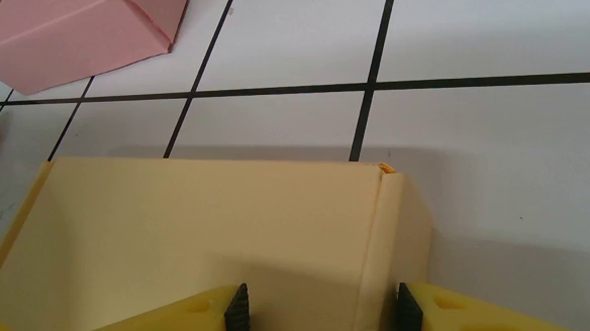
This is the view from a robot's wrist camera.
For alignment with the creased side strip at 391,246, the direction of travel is right.
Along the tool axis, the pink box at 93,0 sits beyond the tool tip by 6.2 inches.
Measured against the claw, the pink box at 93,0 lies left.
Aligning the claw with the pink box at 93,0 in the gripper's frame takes 4.8 inches left and 2.1 inches up.
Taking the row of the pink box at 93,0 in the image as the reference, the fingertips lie below it.
